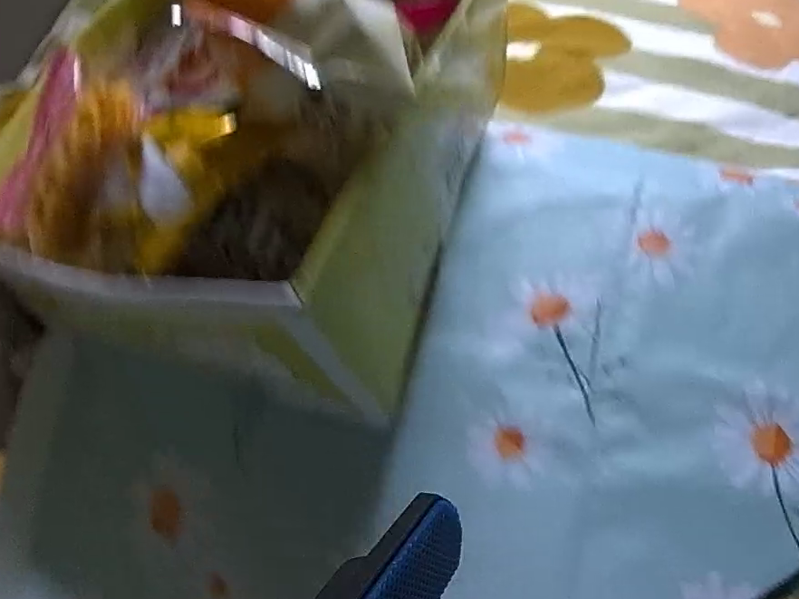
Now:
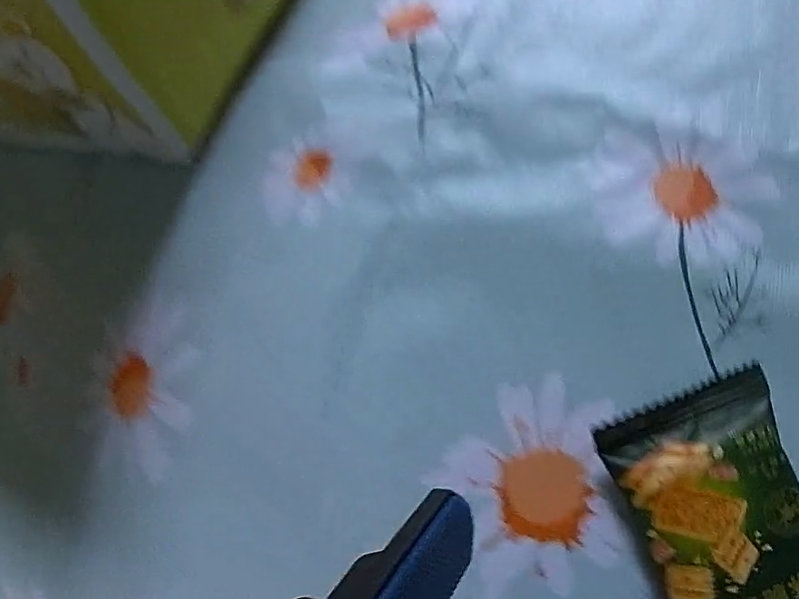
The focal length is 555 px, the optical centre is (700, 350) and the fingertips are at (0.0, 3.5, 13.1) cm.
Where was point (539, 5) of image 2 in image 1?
[643, 293]
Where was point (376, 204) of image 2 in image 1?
[571, 471]
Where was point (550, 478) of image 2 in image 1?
out of view
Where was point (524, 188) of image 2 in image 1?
[671, 454]
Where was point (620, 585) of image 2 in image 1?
out of view
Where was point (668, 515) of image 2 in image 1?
out of view
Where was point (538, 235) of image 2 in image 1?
[686, 485]
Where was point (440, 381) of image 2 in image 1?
[645, 585]
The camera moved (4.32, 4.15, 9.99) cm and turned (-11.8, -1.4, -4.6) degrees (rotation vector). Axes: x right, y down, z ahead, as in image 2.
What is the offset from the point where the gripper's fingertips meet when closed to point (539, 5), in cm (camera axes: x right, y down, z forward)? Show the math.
Match in image 1: (643, 293)
Lens distortion: too large to triangulate
Estimated depth ~ 17.7 cm
Right of the camera ~ -6.2 cm
Down from the camera ~ -13.2 cm
Offset = (right, down, depth) - fingertips = (-6.2, -13.2, 17.7) - (0.0, 3.5, 13.1) = (-6.2, -16.7, 4.6) cm
Between the fingers? no
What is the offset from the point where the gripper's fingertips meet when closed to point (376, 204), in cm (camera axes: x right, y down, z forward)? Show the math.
Match in image 1: (571, 471)
Lens distortion: too large to triangulate
Estimated depth ~ 13.7 cm
Right of the camera ~ -9.4 cm
Down from the camera ~ -4.2 cm
Offset = (right, down, depth) - fingertips = (-9.4, -4.2, 13.7) - (0.0, 3.5, 13.1) = (-9.4, -7.7, 0.6) cm
Between the fingers? no
